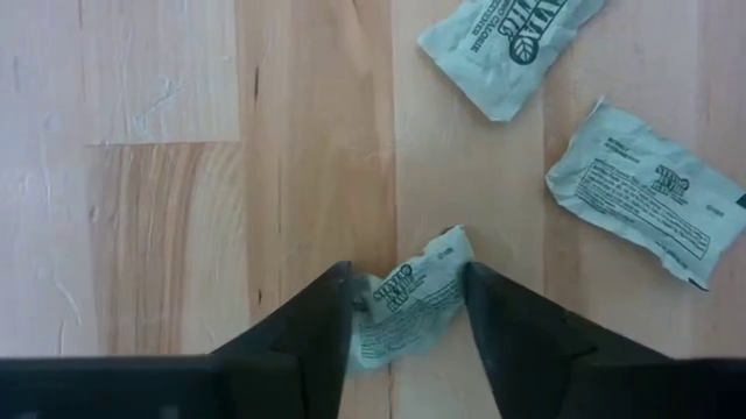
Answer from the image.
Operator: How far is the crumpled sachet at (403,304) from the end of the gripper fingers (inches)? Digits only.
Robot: 0.3
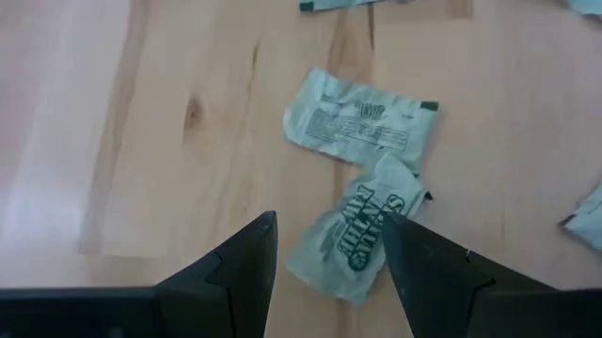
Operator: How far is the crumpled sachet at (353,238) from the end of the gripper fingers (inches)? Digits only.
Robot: 0.4
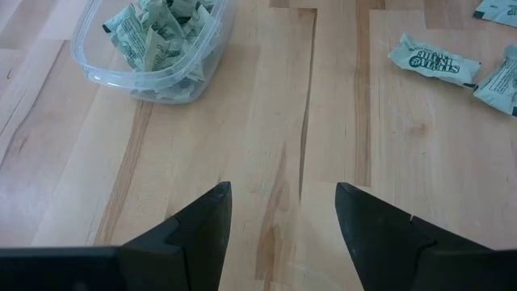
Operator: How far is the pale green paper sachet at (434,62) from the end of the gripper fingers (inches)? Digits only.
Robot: 6.4
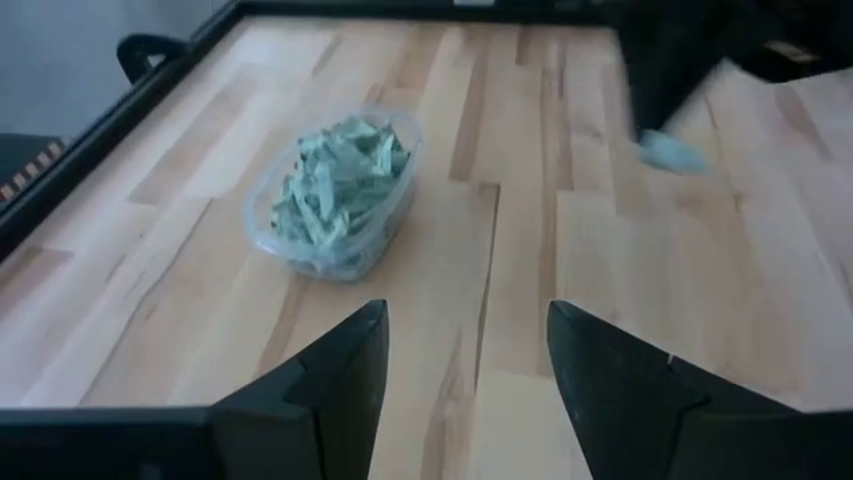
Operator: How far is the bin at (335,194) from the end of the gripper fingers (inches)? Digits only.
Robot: 7.7
